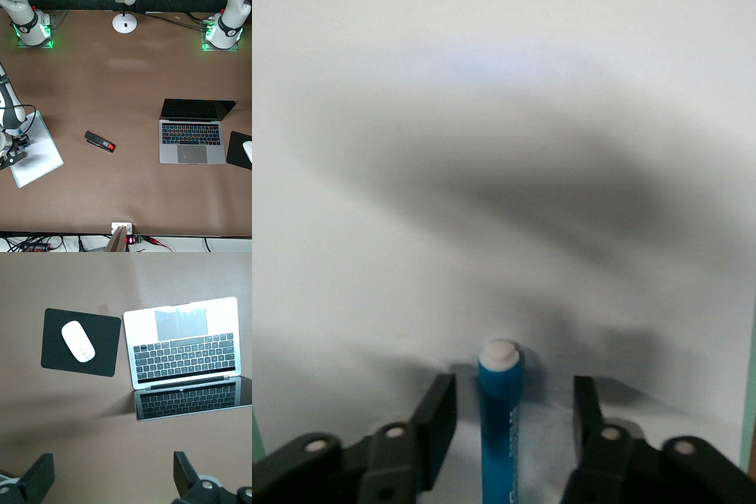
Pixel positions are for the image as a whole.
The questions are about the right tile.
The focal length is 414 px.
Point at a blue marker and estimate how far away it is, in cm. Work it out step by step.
Position in the image: (499, 430)
Endpoints: (480, 421), (518, 421)
Apparent size = 518 - 480 = 38 px
Real size: about 1.5 cm
Depth = focal length * real size / apparent size = 414 * 1.5 / 38 = 16.3 cm
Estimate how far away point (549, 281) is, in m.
0.154
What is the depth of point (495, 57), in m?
0.134
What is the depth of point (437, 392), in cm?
14.2
